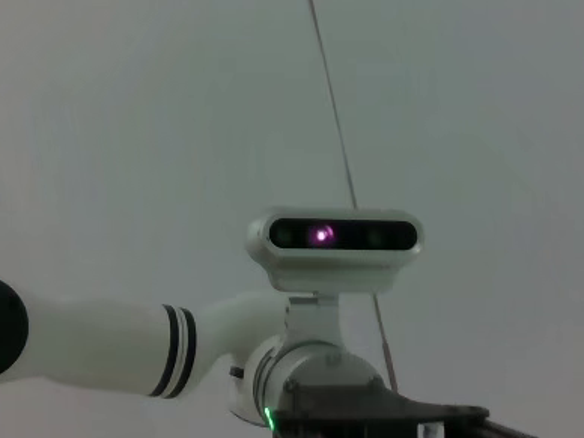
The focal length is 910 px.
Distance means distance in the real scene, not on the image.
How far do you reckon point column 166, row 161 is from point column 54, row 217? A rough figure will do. around 4 inches
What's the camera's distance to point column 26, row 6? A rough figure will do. around 31 inches
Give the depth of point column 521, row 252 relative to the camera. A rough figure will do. around 33 inches
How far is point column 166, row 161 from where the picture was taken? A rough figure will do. around 31 inches
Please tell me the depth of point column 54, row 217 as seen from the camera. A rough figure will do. around 31 inches
